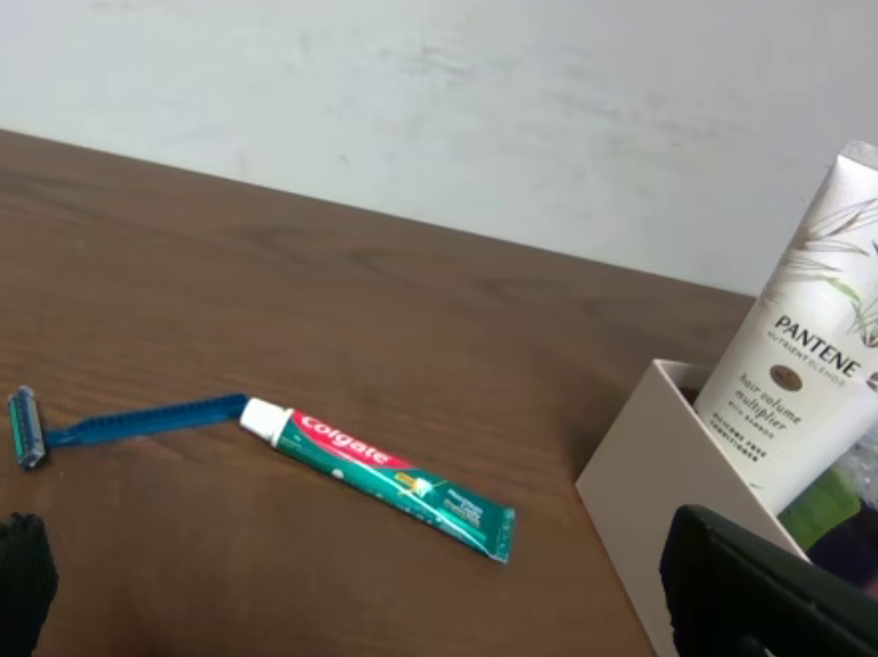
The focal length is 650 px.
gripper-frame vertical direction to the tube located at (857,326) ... Down
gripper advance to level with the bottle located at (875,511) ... 124 mm
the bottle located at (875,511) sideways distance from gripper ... Right by 212 mm
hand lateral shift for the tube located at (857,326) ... Right by 188 mm
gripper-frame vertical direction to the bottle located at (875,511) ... Down
